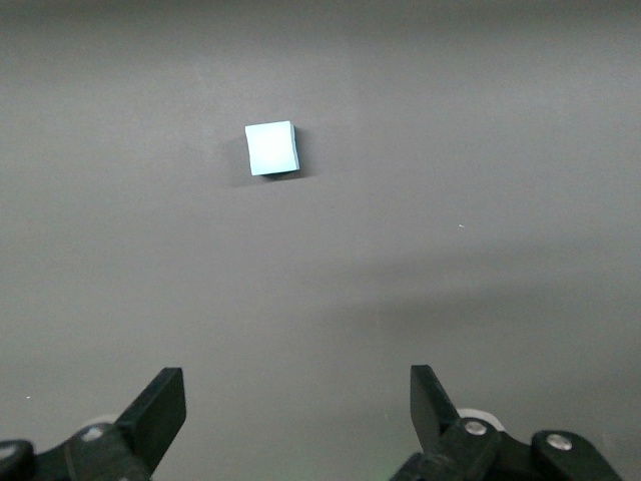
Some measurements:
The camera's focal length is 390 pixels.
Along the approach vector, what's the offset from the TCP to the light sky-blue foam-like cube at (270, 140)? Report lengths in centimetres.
The axial distance from the jaws to the light sky-blue foam-like cube at (270, 140) is 35.7 cm.
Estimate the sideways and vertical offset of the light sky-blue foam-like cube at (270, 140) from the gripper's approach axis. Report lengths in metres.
The alignment correction needed for the light sky-blue foam-like cube at (270, 140) in the tool frame is 0.059 m left and 0.167 m up.
